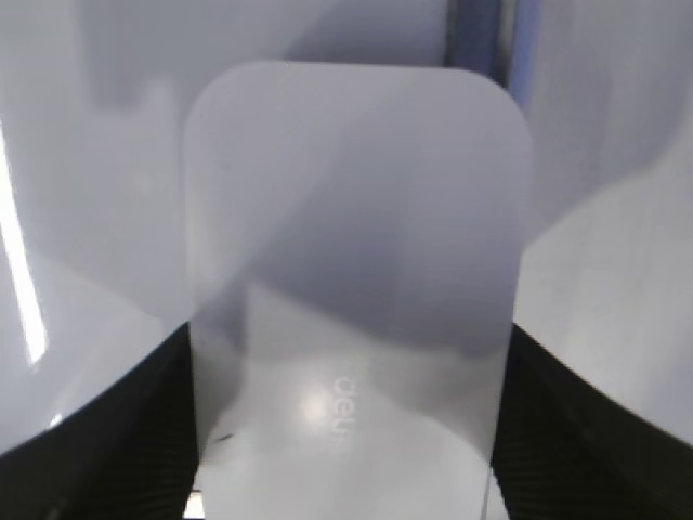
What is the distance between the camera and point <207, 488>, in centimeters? Looks like 11.2 centimeters.
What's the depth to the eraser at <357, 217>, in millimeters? 94 millimeters.
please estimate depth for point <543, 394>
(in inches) About 3.4 inches from the camera.
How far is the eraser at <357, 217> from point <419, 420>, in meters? Just about 0.043 meters.
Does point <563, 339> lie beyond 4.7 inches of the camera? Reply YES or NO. YES
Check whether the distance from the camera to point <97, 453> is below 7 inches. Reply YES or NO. YES
